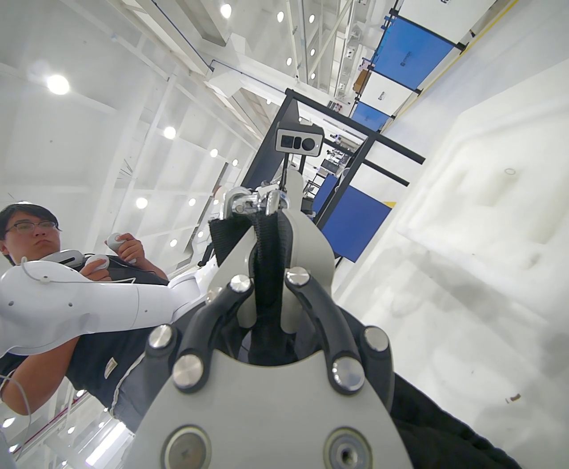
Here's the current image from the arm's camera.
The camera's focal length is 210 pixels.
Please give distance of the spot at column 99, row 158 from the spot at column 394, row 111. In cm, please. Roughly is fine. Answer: 494
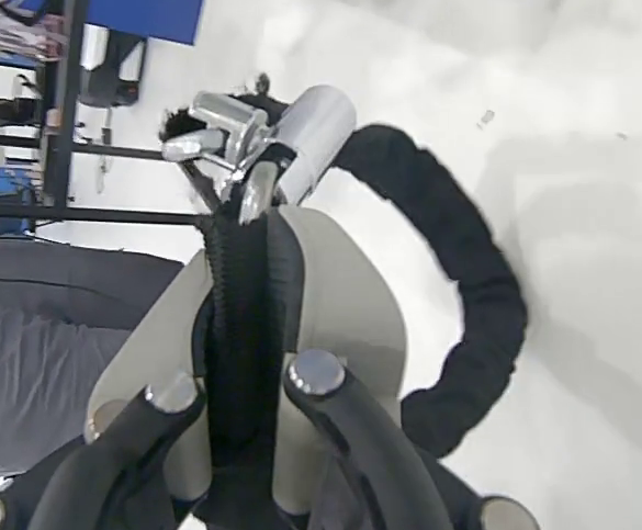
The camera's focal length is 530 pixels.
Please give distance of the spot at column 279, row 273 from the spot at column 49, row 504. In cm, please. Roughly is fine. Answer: 5
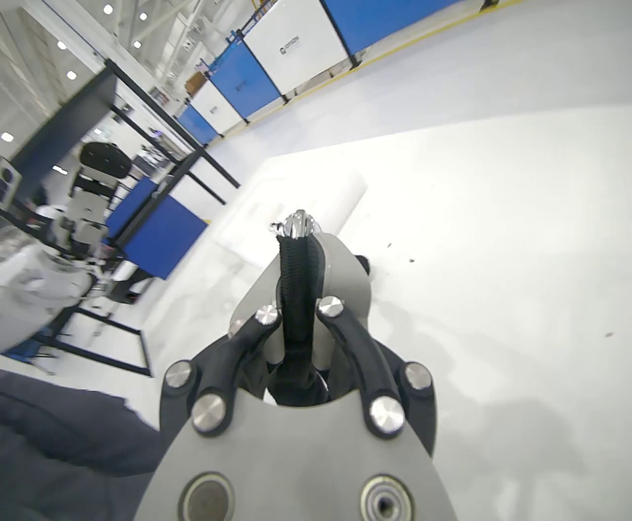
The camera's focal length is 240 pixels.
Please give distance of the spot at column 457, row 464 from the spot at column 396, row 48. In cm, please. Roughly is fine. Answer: 300
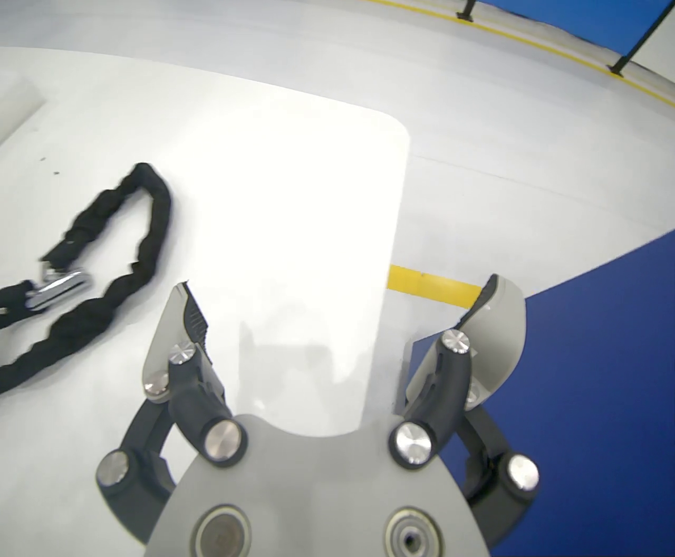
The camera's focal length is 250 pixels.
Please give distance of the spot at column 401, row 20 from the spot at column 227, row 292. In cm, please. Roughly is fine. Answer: 251
